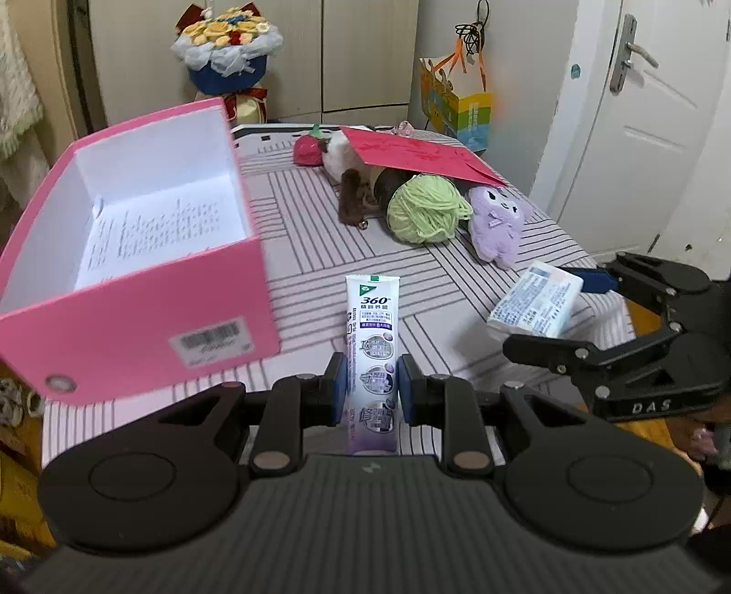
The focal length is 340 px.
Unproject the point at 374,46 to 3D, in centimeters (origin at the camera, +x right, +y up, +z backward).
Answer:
(1.8, 77.8, -93.6)

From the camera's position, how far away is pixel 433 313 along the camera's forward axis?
275 mm

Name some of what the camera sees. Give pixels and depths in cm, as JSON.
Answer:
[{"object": "pink box", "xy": [136, 292], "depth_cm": 14.3}, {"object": "toothpaste tube", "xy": [373, 352], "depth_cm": 15.7}]

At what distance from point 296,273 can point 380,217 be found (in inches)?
4.73

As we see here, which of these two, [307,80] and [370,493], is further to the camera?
[307,80]

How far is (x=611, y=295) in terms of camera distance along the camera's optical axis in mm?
304

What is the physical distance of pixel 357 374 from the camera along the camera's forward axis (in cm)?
15.2

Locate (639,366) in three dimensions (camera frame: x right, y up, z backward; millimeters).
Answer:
(130, -40, -122)

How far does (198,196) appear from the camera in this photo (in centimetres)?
36.4

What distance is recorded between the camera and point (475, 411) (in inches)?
3.25

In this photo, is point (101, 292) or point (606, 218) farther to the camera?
point (606, 218)

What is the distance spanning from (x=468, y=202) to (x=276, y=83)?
86.5 centimetres

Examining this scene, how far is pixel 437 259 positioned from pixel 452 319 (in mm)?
75

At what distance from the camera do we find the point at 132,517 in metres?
0.04

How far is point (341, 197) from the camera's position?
35.2 cm

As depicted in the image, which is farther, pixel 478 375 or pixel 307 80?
pixel 307 80

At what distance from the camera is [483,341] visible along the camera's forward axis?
256 millimetres

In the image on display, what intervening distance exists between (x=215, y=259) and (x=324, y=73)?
102.8cm
